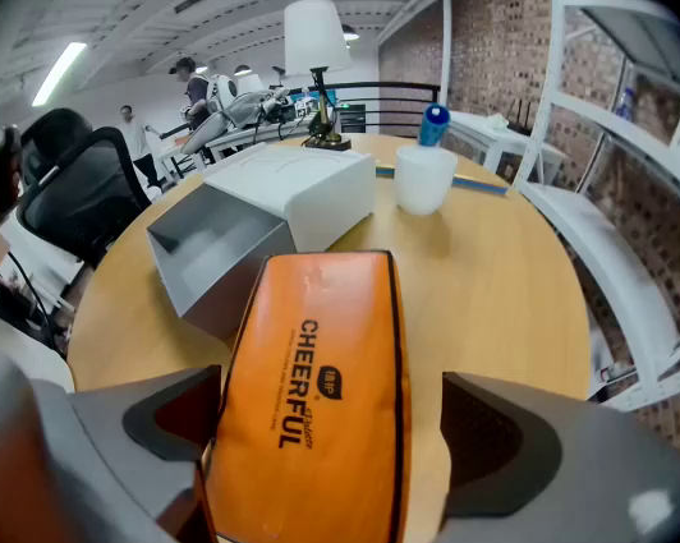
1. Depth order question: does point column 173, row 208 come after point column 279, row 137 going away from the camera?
no
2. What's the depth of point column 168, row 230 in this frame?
~24 cm
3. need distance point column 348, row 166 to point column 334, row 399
~21 cm
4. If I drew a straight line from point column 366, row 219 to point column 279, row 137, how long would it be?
~86 cm
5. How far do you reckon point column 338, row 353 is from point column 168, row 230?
~33 cm
